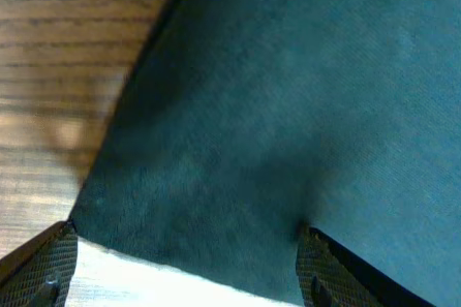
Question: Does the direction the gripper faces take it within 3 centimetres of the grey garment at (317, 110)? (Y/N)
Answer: N.

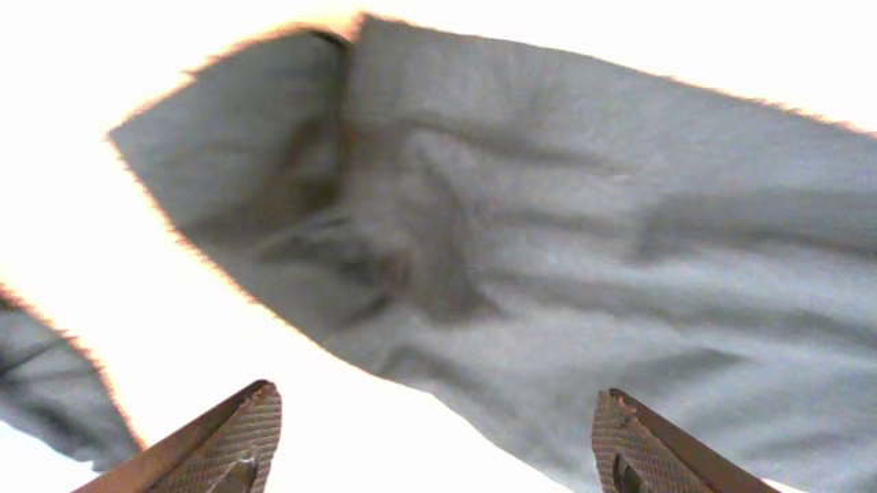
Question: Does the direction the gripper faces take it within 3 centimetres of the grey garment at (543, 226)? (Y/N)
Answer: N.

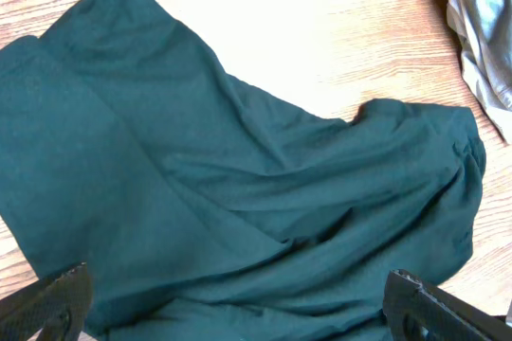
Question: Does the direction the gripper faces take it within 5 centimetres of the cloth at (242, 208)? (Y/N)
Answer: N.

